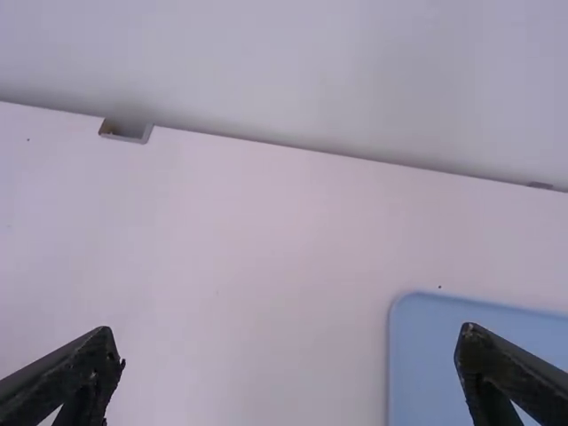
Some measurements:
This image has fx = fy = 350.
Input: Please report how much more distance separates the camera from the surface at column 481, row 173 than from the surface at column 429, row 331. Report lengths in centimeters.
Output: Close to 12.5cm.
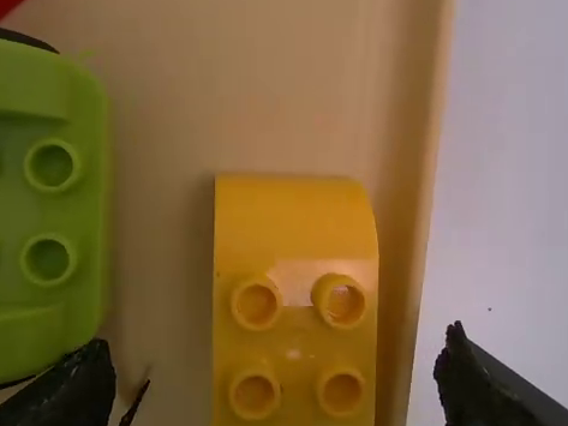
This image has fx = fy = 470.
Input: Please report how much more distance separates the camera from the surface at column 543, row 67 than from the surface at column 59, row 84. Report lengths in centimeters.
Output: Close to 4.5cm.
